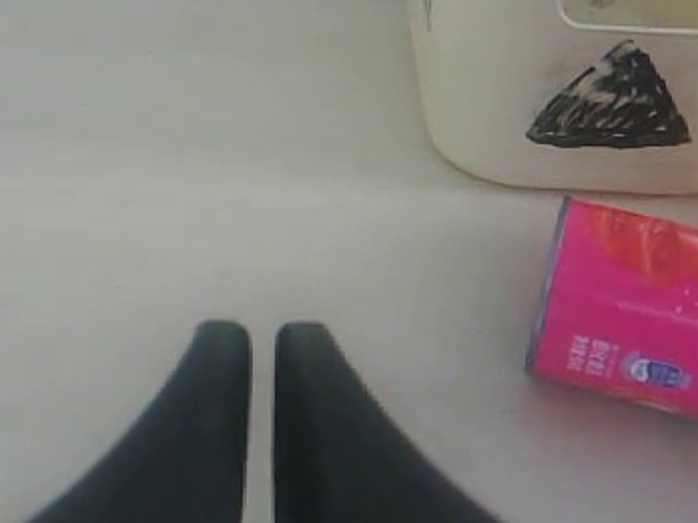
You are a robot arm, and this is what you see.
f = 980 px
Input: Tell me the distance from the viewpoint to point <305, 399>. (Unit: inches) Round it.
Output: 4 in
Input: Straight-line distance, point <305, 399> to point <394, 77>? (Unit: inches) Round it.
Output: 19 in
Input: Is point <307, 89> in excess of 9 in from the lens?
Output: yes
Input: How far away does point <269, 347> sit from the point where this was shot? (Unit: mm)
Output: 108 mm
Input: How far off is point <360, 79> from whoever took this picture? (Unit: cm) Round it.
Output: 57 cm
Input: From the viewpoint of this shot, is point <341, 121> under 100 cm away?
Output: yes
